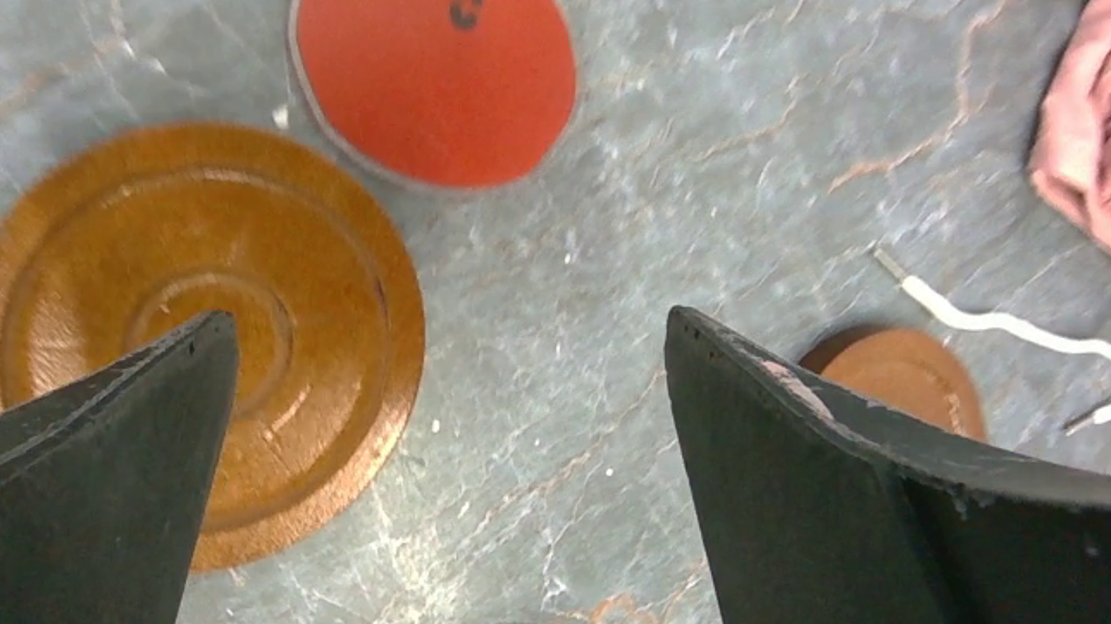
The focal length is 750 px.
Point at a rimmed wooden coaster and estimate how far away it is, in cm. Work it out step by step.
Pixel: (198, 218)
Endpoints: (13, 207), (392, 448)
Size in the image = sqrt((392 - 13)^2 + (448 - 207)^2) = 449 px
Actual size: about 10.9 cm
Depth = focal length * actual size / size in the image = 750 * 10.9 / 449 = 18.2 cm
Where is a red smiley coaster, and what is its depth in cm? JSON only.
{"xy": [431, 38], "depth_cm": 21.0}
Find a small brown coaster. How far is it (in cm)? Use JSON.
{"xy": [893, 366], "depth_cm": 27.1}
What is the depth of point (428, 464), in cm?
21.4
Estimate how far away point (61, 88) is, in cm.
17.6
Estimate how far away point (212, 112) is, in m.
0.189
